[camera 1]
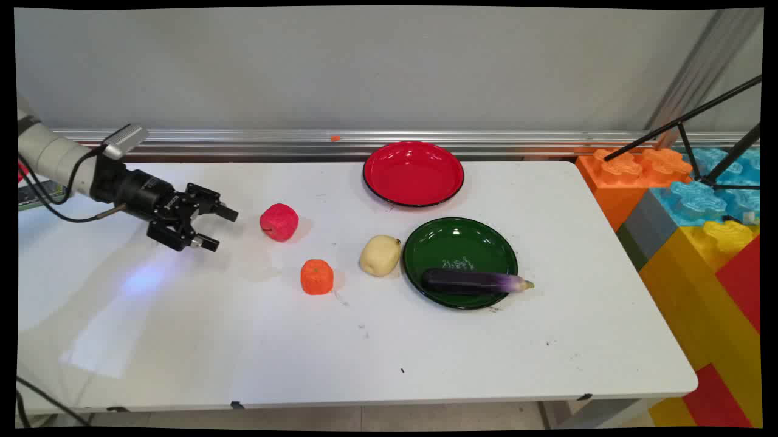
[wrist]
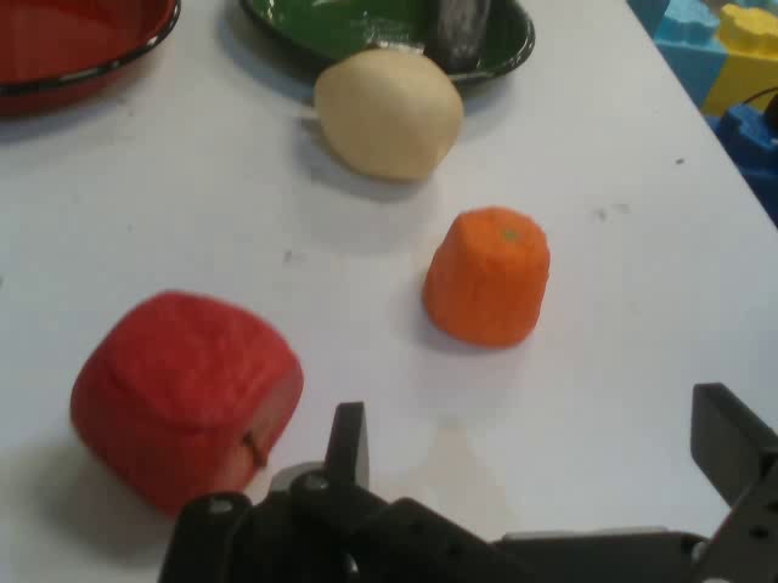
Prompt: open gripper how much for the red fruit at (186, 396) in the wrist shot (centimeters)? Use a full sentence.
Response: Measured across, the red fruit at (186, 396) in the wrist shot comes to 7 cm.

